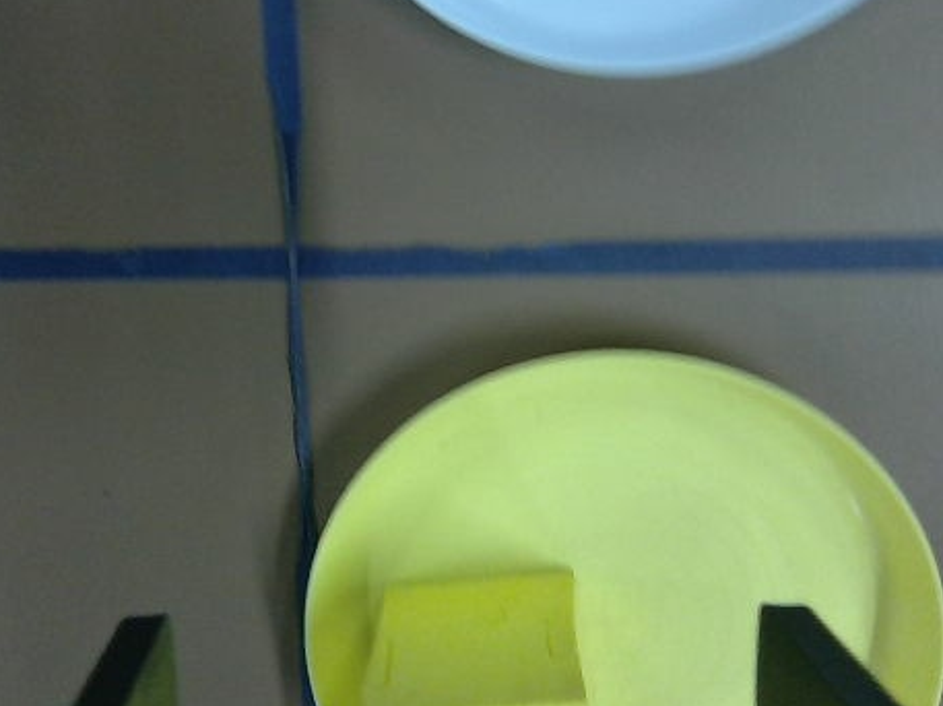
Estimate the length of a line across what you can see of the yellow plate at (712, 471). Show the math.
Actual size ≈ 18.8 cm
Opposite edges: (314, 565), (935, 565)
Apparent size = 935 − 314 = 621 px
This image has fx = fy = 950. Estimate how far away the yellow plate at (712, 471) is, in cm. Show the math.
Distance = focal length × actual size ÷ apparent size = 950 × 18.8 ÷ 621 = 28.8 cm
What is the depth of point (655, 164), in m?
0.280
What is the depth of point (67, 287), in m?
0.305
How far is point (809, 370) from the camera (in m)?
0.288
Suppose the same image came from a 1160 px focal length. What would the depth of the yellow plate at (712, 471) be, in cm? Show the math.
Distance = focal length × actual size ÷ apparent size = 1160 × 18.8 ÷ 621 = 35.1 cm
